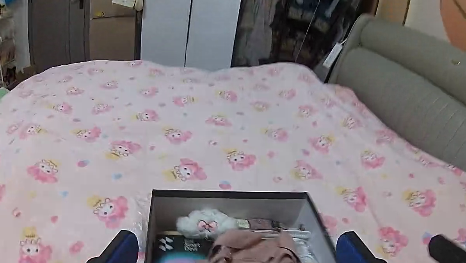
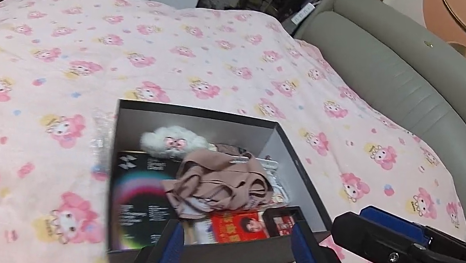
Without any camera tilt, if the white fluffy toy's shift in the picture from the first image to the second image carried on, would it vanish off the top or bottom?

top

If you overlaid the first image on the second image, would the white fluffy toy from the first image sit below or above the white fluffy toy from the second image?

below

